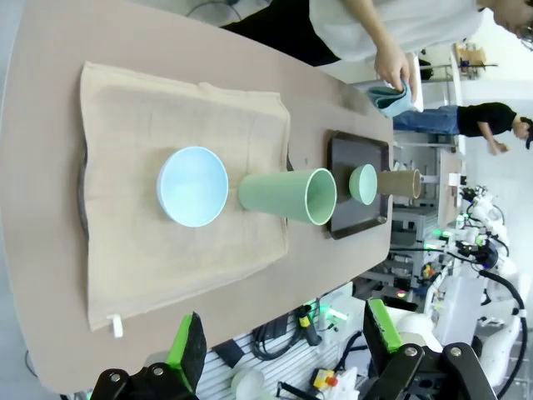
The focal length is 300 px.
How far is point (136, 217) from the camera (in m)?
0.41
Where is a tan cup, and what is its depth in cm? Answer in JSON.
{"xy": [404, 183], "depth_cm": 81.8}
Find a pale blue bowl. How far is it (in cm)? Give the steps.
Position in the image: (193, 177)
Opposite edges: (192, 147), (192, 227)
Span in the image = 227 − 147 = 80 px
True span ≈ 11.9 cm
Depth = focal length × true span ÷ span in the image = 300 × 11.9 ÷ 80 = 44.6 cm
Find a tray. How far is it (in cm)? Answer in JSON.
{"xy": [351, 150], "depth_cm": 81.6}
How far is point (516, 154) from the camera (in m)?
2.69
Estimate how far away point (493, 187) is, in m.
2.95
